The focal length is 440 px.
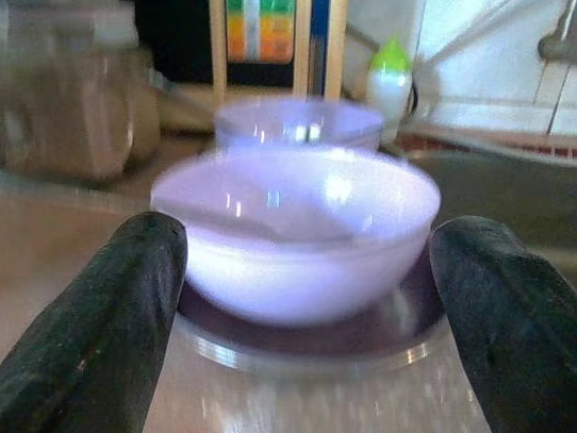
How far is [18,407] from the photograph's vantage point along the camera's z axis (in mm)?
51

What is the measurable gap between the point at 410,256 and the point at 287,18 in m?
0.31

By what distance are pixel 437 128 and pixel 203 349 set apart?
1.637ft

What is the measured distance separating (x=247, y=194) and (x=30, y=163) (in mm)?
224

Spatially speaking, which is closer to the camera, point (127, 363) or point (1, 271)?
point (127, 363)

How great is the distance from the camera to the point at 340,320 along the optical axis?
0.21 m

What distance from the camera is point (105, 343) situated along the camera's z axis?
6.2 centimetres

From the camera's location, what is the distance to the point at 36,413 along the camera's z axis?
5.2 cm

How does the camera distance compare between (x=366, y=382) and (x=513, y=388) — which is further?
(x=366, y=382)

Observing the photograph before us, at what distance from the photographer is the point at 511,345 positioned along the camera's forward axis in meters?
0.07

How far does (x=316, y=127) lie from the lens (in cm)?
41.0

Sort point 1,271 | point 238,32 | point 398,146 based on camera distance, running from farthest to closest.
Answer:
point 398,146
point 238,32
point 1,271

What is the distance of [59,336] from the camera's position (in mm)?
60

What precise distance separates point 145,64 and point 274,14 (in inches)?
5.26

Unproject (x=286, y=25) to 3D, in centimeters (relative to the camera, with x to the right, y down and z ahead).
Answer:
(-0.2, -18.8, 41.8)

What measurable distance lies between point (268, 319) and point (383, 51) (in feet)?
1.28

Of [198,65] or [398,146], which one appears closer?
[198,65]

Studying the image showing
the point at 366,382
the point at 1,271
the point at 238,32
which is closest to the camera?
the point at 366,382

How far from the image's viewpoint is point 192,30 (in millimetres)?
431

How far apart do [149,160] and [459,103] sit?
1.368 feet

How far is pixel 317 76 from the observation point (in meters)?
0.44

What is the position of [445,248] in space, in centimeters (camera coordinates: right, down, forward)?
(3.6, 0.7, 10.0)

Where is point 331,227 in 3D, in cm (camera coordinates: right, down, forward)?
(2.7, 0.7, 27.0)
